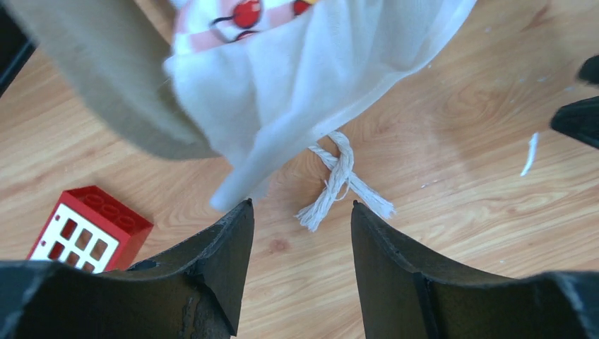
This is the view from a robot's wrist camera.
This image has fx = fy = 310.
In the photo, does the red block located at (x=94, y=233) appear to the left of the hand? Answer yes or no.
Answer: yes
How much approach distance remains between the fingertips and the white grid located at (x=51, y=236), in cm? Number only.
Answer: 2.7
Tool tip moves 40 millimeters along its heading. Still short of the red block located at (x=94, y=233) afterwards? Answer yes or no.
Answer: no
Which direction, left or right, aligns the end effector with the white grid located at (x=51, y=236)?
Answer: left
